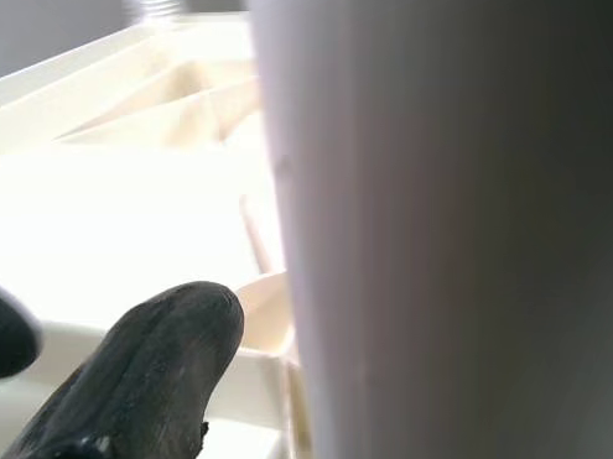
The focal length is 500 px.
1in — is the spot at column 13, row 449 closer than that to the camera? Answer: nope
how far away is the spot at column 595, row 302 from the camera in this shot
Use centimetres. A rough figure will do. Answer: 5cm
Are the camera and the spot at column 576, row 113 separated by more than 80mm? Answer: nope
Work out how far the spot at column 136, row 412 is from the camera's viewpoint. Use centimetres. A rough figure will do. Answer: 6cm
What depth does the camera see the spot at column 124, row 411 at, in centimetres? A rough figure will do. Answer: 6cm
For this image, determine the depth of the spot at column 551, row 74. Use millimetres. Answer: 45mm
